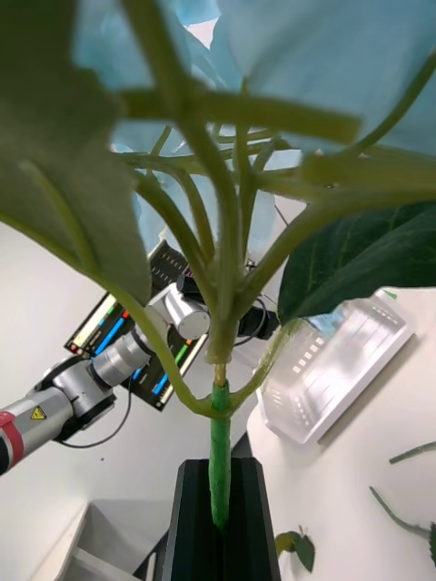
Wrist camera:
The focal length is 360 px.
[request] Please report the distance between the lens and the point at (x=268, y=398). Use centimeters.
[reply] 86cm
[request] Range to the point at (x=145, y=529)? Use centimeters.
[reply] 291cm
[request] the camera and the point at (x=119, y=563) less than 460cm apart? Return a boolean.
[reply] true
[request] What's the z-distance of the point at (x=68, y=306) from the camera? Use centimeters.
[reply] 246cm
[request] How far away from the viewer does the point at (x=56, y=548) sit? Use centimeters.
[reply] 267cm
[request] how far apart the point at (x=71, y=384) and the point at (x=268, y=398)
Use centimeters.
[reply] 45cm
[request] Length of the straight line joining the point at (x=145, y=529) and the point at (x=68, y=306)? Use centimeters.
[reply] 197cm
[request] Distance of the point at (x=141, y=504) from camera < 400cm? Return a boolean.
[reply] true
